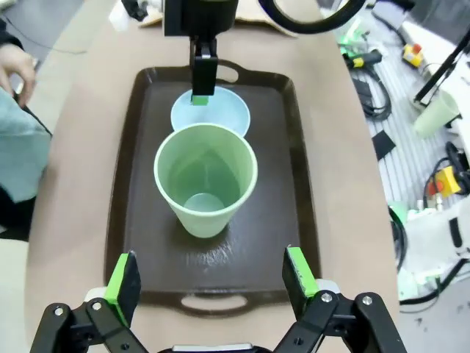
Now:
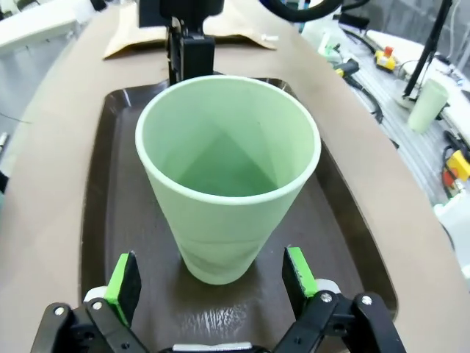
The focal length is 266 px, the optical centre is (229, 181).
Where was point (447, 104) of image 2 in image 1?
[460, 116]
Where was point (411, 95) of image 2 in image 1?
[423, 101]
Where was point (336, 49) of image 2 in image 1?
[364, 36]
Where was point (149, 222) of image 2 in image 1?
hidden
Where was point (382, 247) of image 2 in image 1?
[328, 238]
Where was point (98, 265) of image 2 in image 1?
[120, 212]
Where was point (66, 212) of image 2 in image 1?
[99, 168]
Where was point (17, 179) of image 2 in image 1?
[59, 136]
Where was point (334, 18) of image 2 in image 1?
[367, 7]
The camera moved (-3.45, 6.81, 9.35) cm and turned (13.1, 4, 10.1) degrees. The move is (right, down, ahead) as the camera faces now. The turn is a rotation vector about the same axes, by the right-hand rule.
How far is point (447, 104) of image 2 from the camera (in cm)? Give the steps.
Match in image 1: (460, 116)
Lens distortion: too large to triangulate
Depth by eye ~ 68.1 cm
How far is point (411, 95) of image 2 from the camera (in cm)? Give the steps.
Match in image 1: (423, 101)
Lens distortion: too large to triangulate
Depth by eye ~ 65.4 cm
